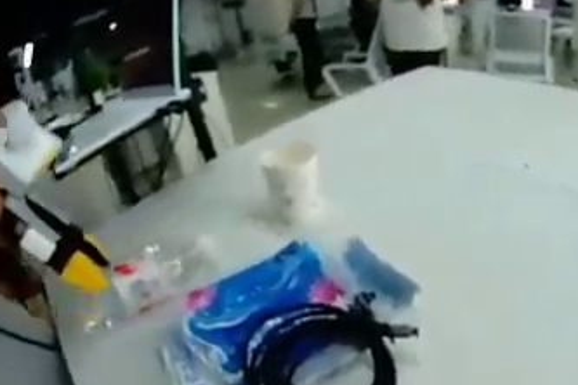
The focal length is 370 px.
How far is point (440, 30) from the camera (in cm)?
183.8
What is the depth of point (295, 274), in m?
0.304
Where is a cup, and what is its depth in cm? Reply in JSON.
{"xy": [292, 172], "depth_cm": 38.9}
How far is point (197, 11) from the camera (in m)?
3.942
